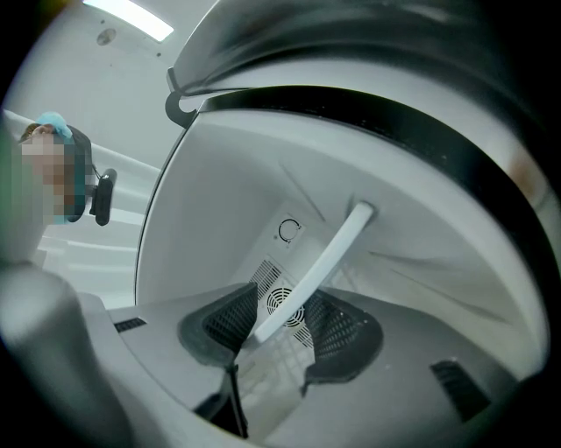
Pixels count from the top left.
> Which of pixel (375,144) or pixel (296,298) is the shorter distance from the camera?
pixel (375,144)
> What's the distance from my viewpoint to pixel (248,202)?
20.6 cm
> Which of pixel (273,224) and pixel (203,204) is at the front, depth-wise?
pixel (203,204)
> Report the depth value at pixel (239,214).
20.7 cm
